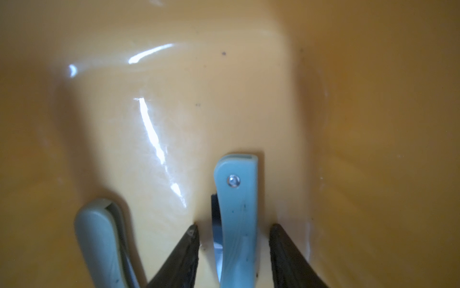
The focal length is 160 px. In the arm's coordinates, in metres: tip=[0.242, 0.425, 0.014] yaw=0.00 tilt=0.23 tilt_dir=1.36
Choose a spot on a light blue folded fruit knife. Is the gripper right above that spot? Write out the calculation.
Light blue folded fruit knife: pixel (238, 212)
Going straight down, the gripper lands at: (232, 235)
Offset right in the image ≈ 0.002 m
Offset up in the image ≈ 0.022 m
Image right, in the arm's axes = (cos(yaw), sin(yaw)) = (cos(0.00), sin(0.00)) = (1.000, 0.000)
Image up, in the arm's axes = (-sin(yaw), cos(yaw)) = (0.000, 1.000)
Move = offset right * image right + offset up * image up = 0.002 * (1.000, 0.000) + 0.022 * (0.000, 1.000) = (0.002, 0.022) m
Goal = tip + move = (0.242, 0.425) + (0.002, 0.022) = (0.244, 0.447) m
Length of the move = sqrt(0.002^2 + 0.022^2) = 0.022 m
Lined up (within 0.02 m)? 0.022 >= 0.02, so no
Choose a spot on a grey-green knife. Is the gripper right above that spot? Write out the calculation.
Grey-green knife: pixel (96, 244)
Going straight down, the gripper lands at: (232, 235)
Offset right in the image ≈ -0.074 m
Offset up in the image ≈ 0.000 m
Image right, in the arm's axes = (cos(yaw), sin(yaw)) = (cos(0.00), sin(0.00)) = (1.000, 0.000)
Image up, in the arm's axes = (-sin(yaw), cos(yaw)) = (0.000, 1.000)
Move = offset right * image right + offset up * image up = -0.074 * (1.000, 0.000) + 0.000 * (0.000, 1.000) = (-0.074, 0.000) m
Goal = tip + move = (0.242, 0.425) + (-0.074, 0.000) = (0.168, 0.425) m
Length of the move = sqrt((-0.074)^2 + 0.000^2) = 0.074 m
Lined up (within 0.02 m)? 0.074 >= 0.02, so no
